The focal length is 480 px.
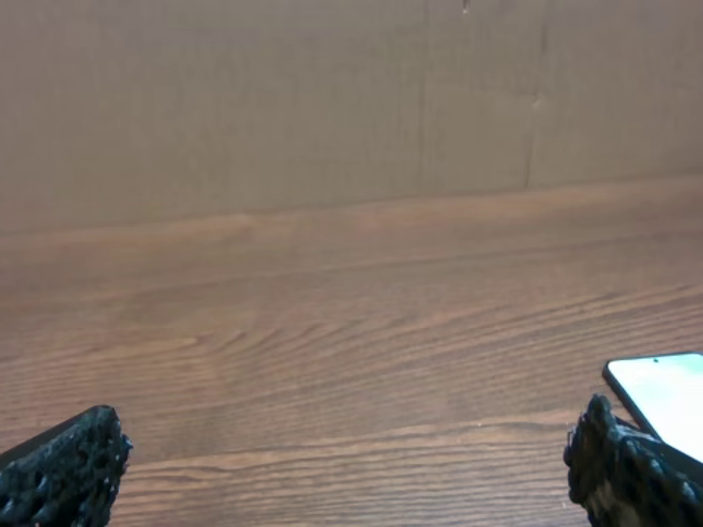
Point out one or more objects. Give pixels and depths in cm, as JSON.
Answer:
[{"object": "brown wall", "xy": [324, 101], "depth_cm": 56.9}]

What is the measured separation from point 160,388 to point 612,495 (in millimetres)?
329

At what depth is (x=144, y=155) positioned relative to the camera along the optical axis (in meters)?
0.58

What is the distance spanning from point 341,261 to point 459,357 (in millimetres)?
181

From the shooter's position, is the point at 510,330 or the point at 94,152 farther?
the point at 94,152

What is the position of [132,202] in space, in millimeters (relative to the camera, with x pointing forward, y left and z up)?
(603, 277, 77)

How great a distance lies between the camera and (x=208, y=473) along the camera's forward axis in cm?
28.5

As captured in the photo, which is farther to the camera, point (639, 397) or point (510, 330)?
point (510, 330)

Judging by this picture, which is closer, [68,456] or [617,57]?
[68,456]

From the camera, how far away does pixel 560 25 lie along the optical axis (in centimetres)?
55.5

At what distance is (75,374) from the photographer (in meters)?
0.37

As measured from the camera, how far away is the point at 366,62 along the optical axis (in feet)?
1.81

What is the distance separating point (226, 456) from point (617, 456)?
26.0 cm

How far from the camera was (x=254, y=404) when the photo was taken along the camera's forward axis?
0.33 metres

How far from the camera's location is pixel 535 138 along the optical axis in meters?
0.62

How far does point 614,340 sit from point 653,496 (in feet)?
1.10

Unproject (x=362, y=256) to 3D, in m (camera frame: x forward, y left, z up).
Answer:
(0.504, -0.012, 0.007)

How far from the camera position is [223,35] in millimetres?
525
